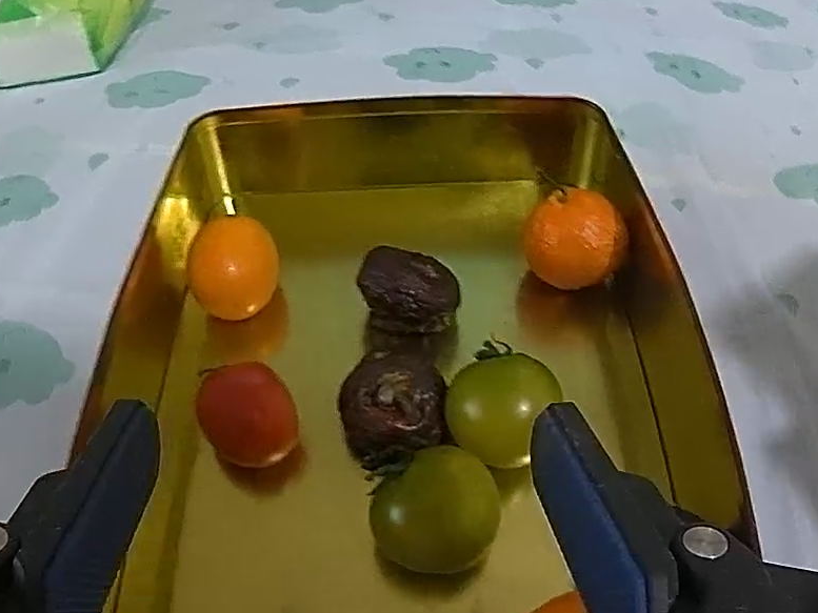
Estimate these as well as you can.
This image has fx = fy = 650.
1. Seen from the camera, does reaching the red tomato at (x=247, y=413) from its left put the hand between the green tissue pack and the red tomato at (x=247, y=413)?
yes
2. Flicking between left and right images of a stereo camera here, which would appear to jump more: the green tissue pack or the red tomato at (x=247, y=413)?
the red tomato
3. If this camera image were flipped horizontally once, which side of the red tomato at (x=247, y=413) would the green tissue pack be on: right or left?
right
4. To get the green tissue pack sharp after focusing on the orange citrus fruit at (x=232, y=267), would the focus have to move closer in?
no
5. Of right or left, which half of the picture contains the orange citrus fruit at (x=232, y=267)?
left
